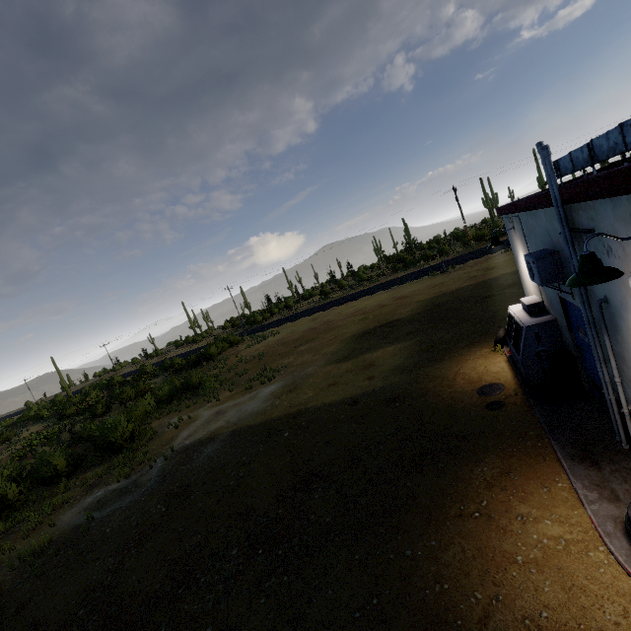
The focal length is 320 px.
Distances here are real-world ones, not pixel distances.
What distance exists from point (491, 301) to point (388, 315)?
24.5ft

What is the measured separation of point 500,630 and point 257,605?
3.62 metres

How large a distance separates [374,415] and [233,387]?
41.9 feet

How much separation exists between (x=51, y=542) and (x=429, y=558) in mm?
12416

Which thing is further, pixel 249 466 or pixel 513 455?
pixel 249 466

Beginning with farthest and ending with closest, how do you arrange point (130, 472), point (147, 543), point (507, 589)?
point (130, 472) > point (147, 543) > point (507, 589)

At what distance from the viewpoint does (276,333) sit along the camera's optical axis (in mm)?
34844

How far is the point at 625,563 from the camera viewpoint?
3.64 m

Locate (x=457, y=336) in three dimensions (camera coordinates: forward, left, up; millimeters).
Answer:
(13258, -5987, -891)

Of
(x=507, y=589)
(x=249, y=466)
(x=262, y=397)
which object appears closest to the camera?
(x=507, y=589)

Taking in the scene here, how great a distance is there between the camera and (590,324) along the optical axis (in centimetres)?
497

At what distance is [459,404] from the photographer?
327 inches

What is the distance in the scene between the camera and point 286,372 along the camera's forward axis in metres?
19.2

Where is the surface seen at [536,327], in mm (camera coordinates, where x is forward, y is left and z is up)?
(7238, -5078, -283)

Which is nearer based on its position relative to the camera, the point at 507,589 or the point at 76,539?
the point at 507,589

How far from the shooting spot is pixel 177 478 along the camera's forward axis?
11.1 meters

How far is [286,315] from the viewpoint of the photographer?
52781 millimetres

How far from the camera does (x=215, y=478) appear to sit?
995 centimetres

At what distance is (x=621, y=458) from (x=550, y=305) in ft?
11.5

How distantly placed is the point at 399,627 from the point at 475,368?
7.39 meters

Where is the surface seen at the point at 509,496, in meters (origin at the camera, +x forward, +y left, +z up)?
(5.13, -3.15, -2.94)

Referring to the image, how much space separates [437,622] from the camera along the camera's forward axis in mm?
3904
